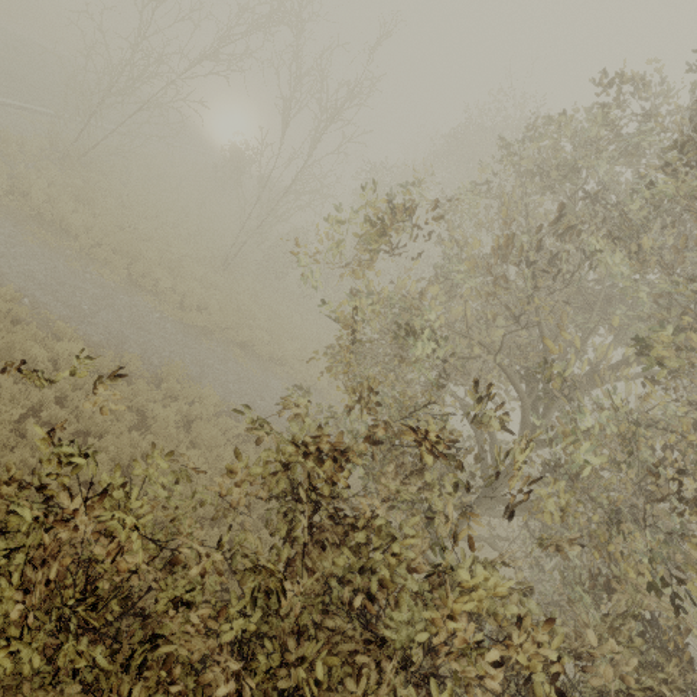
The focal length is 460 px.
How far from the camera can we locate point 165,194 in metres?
20.4

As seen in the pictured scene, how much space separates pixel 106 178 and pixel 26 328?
35.1ft

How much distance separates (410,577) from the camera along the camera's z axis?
3860 millimetres

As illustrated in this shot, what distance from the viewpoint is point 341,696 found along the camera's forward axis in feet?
11.1

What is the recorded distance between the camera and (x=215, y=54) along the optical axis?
15.9 m

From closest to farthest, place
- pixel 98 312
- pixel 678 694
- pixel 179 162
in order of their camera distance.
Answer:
pixel 678 694
pixel 98 312
pixel 179 162

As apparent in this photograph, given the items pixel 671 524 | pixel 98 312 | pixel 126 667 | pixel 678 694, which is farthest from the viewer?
pixel 98 312

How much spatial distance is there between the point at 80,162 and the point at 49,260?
21.9ft

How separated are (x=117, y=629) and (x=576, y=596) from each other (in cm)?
637

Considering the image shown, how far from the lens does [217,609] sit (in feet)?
14.4

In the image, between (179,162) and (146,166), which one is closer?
(146,166)

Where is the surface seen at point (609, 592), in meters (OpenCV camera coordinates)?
(3.26, 3.02, 6.07)

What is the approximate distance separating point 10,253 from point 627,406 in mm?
13099

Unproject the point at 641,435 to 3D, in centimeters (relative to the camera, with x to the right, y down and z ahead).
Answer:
(319, 92, 516)

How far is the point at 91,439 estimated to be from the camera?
8602 millimetres

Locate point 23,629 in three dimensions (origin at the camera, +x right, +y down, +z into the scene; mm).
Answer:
(-1979, 1695, 2931)

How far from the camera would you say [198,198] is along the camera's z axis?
81.0ft

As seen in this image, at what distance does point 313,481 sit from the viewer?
4079mm

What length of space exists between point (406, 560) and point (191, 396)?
8.73 metres

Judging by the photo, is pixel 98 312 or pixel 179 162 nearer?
pixel 98 312

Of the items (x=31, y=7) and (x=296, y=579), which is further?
(x=31, y=7)

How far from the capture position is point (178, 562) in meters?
2.72
